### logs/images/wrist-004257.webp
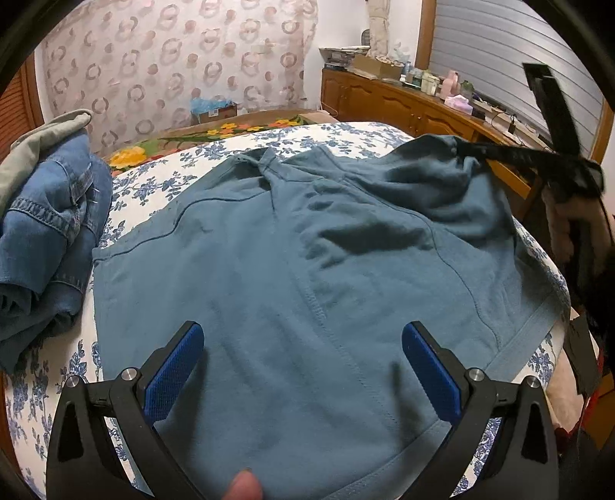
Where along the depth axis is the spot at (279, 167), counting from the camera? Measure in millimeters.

222 mm, roughly.

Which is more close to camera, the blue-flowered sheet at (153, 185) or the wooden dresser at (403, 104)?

the blue-flowered sheet

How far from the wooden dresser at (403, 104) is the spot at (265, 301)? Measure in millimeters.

1542 mm or so.

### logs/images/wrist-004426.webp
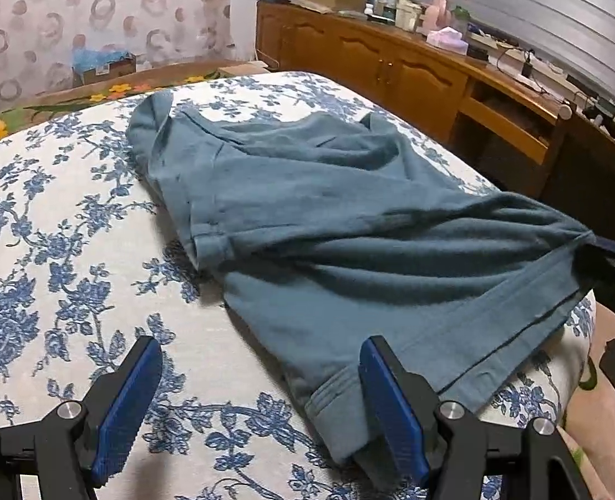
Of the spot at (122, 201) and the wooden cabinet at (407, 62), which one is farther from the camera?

The wooden cabinet at (407, 62), by depth.

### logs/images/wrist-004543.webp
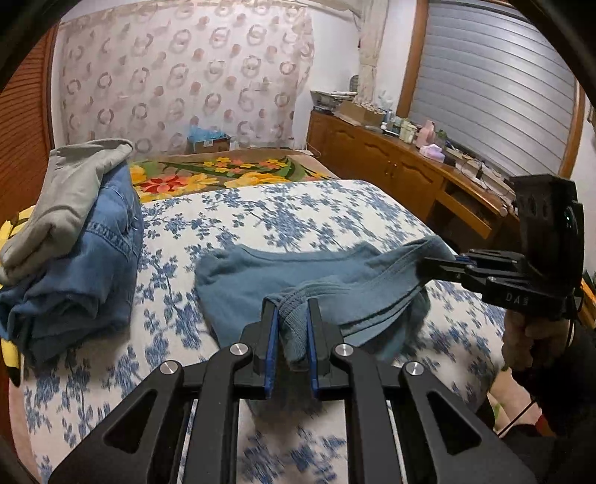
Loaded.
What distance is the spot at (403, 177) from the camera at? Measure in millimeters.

Maybe 1298 mm.

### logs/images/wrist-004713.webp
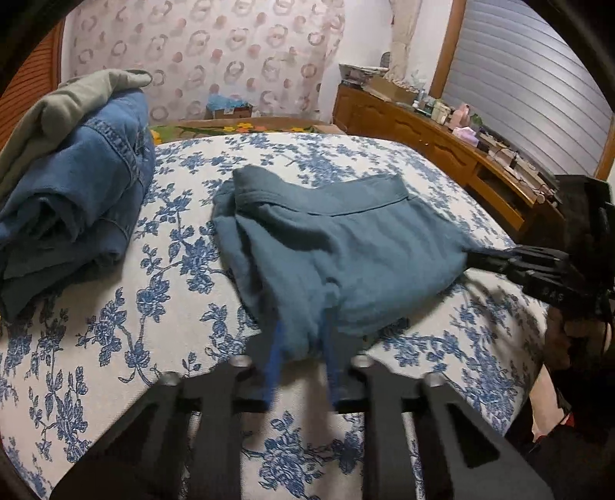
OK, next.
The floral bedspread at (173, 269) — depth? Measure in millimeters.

Roughly 146 mm.

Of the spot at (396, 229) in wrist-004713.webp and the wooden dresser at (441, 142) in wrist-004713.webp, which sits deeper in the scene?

The wooden dresser at (441, 142) in wrist-004713.webp is more distant.

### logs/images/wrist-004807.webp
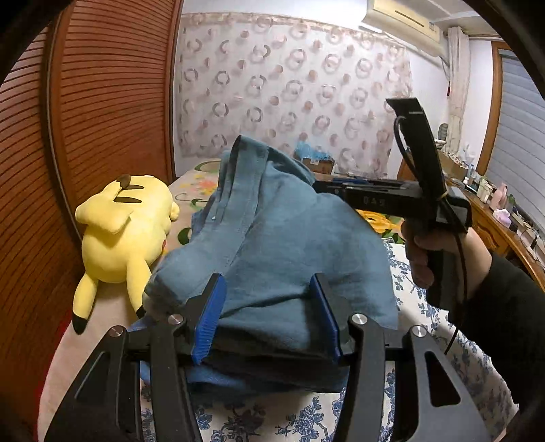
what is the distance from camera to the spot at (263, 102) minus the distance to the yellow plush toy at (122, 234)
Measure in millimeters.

The spot at (263, 102) is 1224 mm farther back.

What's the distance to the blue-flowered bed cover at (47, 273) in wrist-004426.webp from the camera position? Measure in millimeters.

It's about 153 mm away.

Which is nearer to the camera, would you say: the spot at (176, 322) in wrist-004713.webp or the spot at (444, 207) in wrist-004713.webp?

Looks like the spot at (176, 322) in wrist-004713.webp.

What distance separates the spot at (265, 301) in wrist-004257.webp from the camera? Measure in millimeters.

About 138 mm from the camera.

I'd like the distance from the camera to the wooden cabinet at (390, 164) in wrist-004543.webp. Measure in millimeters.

Somewhere near 1360 mm.

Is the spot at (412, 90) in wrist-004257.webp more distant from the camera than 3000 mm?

nope

